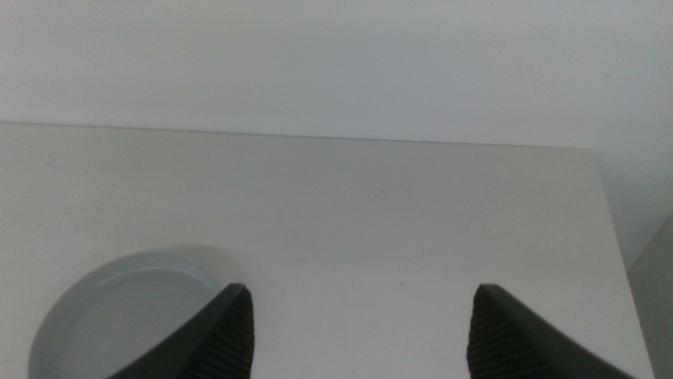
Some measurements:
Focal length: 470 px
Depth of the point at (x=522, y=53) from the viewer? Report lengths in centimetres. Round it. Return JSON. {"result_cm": 53}
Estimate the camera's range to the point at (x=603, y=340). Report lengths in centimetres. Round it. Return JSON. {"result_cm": 45}
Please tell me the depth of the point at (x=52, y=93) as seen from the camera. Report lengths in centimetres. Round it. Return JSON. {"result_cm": 67}
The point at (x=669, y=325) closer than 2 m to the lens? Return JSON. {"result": true}
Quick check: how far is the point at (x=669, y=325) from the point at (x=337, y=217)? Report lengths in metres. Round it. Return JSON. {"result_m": 0.51}
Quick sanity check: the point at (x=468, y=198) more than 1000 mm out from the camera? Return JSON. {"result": false}
